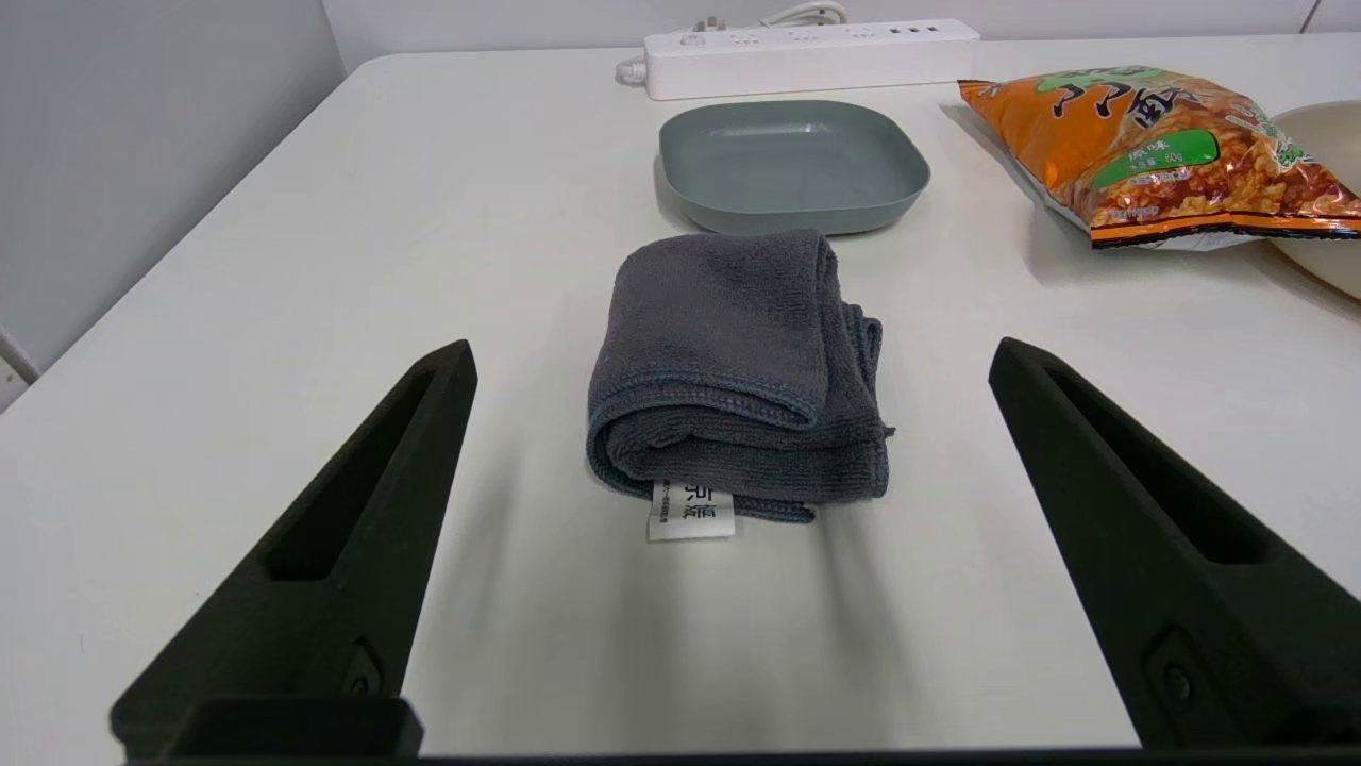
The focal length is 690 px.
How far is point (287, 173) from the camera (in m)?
0.41
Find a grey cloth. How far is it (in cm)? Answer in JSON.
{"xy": [734, 371], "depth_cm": 19.5}
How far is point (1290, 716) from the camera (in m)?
0.06
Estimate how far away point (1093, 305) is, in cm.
29.2
